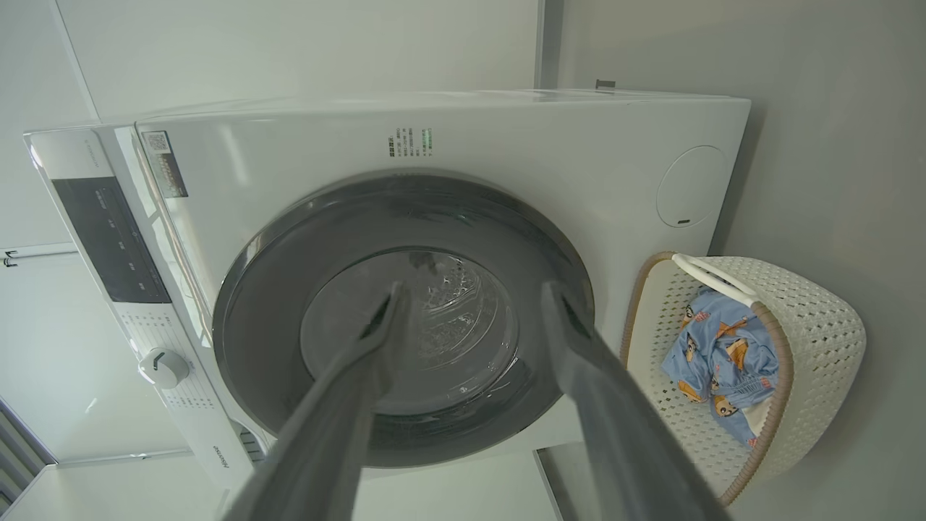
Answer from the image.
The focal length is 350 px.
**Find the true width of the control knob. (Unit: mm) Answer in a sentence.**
It measures about 53 millimeters.

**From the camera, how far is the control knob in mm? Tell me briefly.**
Close to 433 millimeters.

